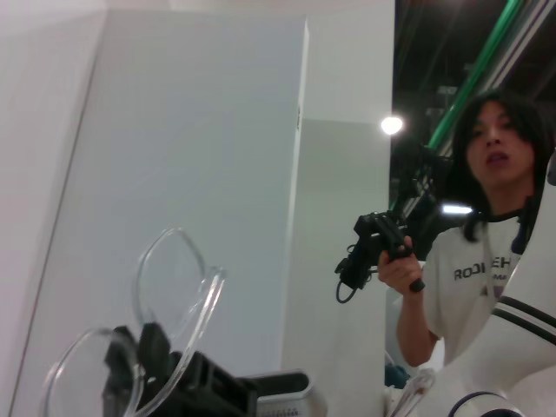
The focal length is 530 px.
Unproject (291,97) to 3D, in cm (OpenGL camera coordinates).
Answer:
(3.4, 19.6, -92.0)

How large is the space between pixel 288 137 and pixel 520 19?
7.887ft

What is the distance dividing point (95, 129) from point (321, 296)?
982 millimetres

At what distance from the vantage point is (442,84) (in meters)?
3.986

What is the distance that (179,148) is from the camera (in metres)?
0.896

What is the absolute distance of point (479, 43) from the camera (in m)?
3.624

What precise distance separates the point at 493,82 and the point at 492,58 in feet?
0.473

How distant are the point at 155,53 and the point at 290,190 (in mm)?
363

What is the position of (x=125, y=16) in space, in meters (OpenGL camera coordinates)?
(-0.274, 0.364, -1.000)

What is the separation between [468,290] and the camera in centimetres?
107.2

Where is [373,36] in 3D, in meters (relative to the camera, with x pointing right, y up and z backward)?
(0.387, 0.664, -2.038)

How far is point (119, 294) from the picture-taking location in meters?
0.823

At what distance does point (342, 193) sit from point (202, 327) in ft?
3.591

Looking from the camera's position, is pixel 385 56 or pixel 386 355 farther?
pixel 385 56

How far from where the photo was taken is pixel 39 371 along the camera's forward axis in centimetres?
79.2

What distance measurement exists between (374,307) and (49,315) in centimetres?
107.7

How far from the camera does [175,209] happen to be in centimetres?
86.1

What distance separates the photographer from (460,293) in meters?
1.086

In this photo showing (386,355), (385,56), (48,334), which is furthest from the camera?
(385,56)

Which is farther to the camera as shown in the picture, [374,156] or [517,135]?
[374,156]

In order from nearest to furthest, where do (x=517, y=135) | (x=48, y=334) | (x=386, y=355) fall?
(x=48, y=334) → (x=517, y=135) → (x=386, y=355)

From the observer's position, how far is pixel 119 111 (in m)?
0.926

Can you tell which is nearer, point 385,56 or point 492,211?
point 492,211
